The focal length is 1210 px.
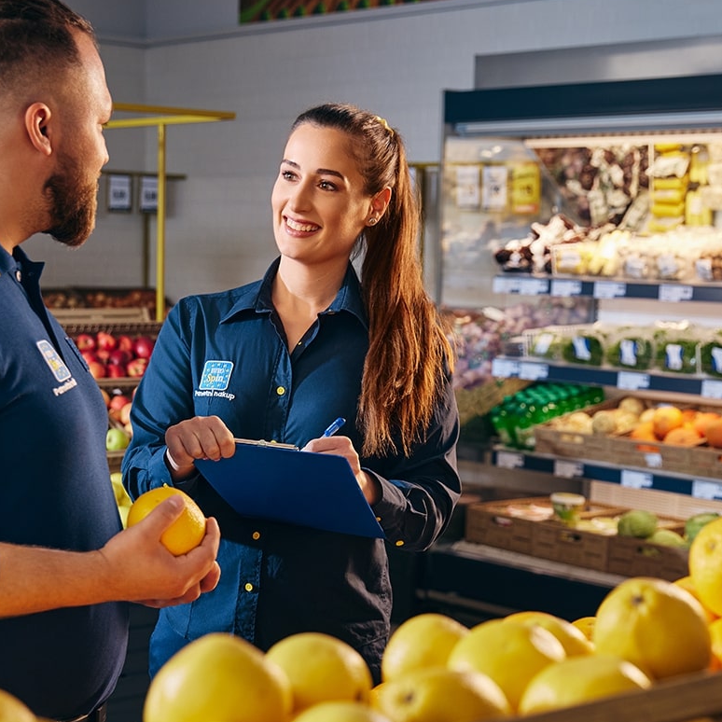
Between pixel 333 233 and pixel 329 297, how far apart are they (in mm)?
150

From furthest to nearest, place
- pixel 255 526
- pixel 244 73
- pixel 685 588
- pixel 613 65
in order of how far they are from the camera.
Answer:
pixel 244 73 > pixel 613 65 > pixel 255 526 > pixel 685 588

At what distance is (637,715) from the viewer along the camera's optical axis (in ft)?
3.10

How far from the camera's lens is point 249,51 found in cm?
815

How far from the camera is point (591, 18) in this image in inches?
244

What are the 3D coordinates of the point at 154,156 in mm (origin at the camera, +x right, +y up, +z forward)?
(-1543, 1528, 9062)

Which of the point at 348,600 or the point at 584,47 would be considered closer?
the point at 348,600

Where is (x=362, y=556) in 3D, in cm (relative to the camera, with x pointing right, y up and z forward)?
(0, -40, 247)

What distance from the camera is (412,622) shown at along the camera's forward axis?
128 centimetres

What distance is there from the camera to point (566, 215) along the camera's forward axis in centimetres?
540

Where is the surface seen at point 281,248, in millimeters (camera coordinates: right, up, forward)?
(-173, 243, 2619)

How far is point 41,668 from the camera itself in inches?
72.9

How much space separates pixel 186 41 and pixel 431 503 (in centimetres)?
677

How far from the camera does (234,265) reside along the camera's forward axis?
27.1 ft

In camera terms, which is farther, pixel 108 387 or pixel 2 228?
pixel 108 387

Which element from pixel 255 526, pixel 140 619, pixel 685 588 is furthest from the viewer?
pixel 140 619

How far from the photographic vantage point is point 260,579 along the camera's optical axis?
2404 mm

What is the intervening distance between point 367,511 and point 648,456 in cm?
293

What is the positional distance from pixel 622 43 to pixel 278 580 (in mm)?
3456

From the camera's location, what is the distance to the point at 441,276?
5334 millimetres

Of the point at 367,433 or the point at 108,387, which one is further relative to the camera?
the point at 108,387

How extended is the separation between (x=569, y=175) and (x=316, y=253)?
9.91ft

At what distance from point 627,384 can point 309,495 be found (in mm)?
3065
